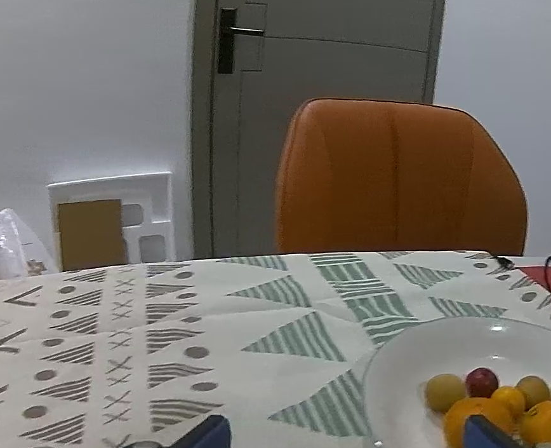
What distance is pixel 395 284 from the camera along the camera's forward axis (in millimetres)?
471

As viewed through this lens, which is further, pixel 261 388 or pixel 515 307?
pixel 515 307

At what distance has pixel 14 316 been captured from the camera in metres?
0.408

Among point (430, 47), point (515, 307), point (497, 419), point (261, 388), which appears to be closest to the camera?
point (497, 419)

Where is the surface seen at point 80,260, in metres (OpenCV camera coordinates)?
(-0.720, 0.109, 1.638)

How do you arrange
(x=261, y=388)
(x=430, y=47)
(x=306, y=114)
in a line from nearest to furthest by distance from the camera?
(x=261, y=388), (x=306, y=114), (x=430, y=47)

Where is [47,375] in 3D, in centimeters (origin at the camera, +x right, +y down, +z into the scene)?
(-18.3, 10.8, 32.6)

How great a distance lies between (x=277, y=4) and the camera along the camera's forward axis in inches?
60.56

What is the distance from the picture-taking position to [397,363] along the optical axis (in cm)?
29.6

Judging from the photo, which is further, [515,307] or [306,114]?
[306,114]

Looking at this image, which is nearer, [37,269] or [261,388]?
[261,388]

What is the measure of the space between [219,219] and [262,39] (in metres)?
0.672

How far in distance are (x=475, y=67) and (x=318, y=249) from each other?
1098mm

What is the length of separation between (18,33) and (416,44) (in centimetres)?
144.7

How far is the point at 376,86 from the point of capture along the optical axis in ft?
5.529

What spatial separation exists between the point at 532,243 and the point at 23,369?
4.095ft

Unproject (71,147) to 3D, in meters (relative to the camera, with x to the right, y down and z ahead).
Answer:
(-0.739, -0.299, 1.586)

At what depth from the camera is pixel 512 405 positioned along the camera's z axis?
0.259 metres

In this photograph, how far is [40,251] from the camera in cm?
153.9

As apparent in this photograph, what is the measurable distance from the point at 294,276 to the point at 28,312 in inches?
10.86

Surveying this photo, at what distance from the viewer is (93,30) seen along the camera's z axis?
4.816ft

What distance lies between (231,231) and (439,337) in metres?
1.487

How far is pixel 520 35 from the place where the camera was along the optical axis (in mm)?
1180
